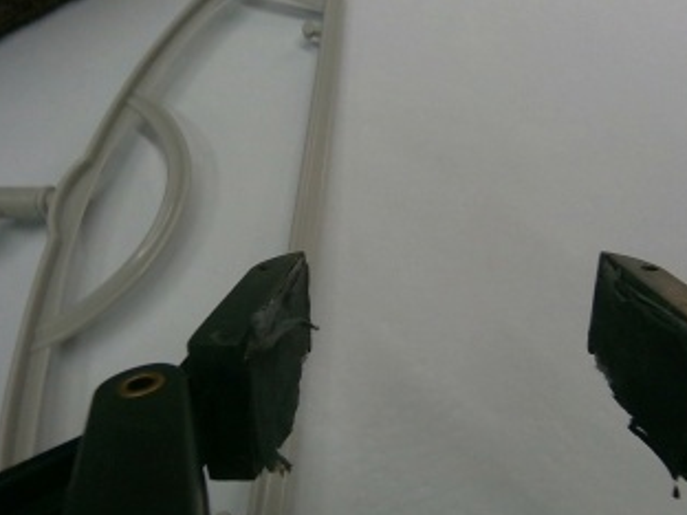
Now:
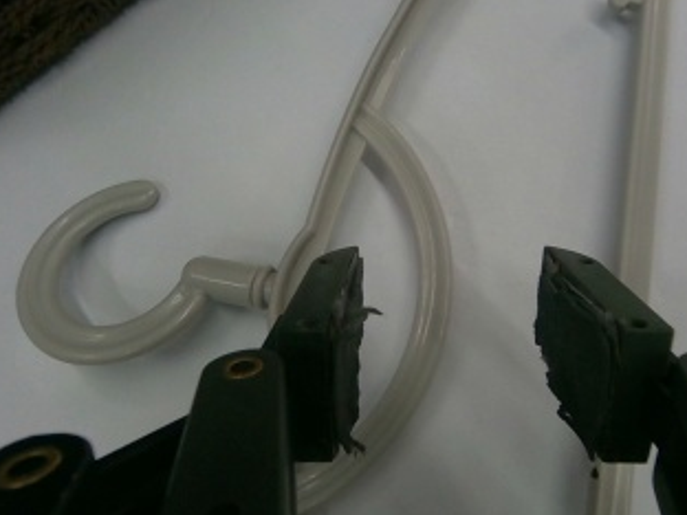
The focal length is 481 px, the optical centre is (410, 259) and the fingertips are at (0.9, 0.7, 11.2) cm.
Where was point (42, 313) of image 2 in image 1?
out of view
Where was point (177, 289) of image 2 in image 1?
out of view
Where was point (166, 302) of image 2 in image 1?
out of view
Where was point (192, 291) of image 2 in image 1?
out of view
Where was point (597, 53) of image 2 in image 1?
[300, 65]
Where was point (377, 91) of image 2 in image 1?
[148, 81]
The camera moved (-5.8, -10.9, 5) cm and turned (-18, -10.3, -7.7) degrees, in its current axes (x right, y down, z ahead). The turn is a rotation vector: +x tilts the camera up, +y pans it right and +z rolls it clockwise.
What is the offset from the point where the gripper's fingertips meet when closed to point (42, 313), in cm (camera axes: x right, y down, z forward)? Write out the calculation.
In image 1: out of view, so can't triangulate
Depth by eye ≈ 14.8 cm
Right of the camera ≈ -11.5 cm
Down from the camera ≈ 1.7 cm
Offset = (right, down, depth) − fingertips = (-11.5, 1.7, 14.8) − (0.9, 0.7, 11.2) = (-12.4, 1.0, 3.6) cm
Between the fingers? no
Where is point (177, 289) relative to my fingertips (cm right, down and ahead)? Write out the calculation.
In image 1: out of view, so can't triangulate
Depth by eye ≈ 14.6 cm
Right of the camera = (x − centre x) × depth ÷ focal length = (177 − 410) × 14.6 ÷ 481 = -7.1 cm
Down from the camera = (y − centre y) × depth ÷ focal length = (289 − 259) × 14.6 ÷ 481 = 0.9 cm
Offset = (right, down, depth) − fingertips = (-7.1, 0.9, 14.6) − (0.9, 0.7, 11.2) = (-8.0, 0.2, 3.4) cm
Between the fingers? no
